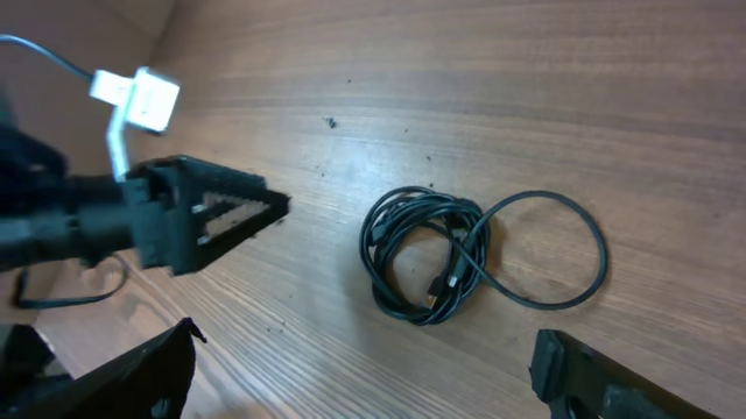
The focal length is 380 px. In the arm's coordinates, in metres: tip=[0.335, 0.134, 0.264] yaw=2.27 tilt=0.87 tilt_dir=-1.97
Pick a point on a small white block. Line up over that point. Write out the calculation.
Small white block: pixel (133, 99)
Where the gripper would land: (521, 339)
Error right in the image ≈ -0.193 m
Error up in the image ≈ 0.149 m
Image right, in the arm's axes = (cos(yaw), sin(yaw)) = (cos(2.27), sin(2.27)) = (-0.644, 0.765)
Image up, in the arm's axes = (-sin(yaw), cos(yaw)) = (-0.765, -0.644)
Move = error right * image right + error up * image up = -0.193 * (-0.644, 0.765) + 0.149 * (-0.765, -0.644) = (0.010, -0.244) m
New position = tip + move = (0.335, 0.134) + (0.010, -0.244) = (0.345, -0.110) m
Length of the move = sqrt(0.010^2 + (-0.244)^2) = 0.244 m
Lined up to begin with (within 0.02 m)? 0.244 >= 0.02, so no
